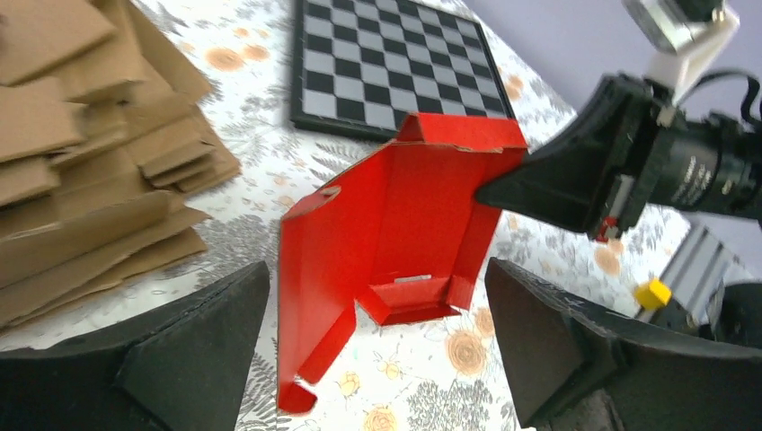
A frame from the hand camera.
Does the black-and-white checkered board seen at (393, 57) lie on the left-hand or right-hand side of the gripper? Right.
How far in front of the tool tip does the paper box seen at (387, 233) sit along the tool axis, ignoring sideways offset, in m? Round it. 0.10 metres.
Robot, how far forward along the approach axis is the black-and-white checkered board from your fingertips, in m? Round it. 0.42 metres.
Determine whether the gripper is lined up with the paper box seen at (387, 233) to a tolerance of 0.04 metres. Nope.
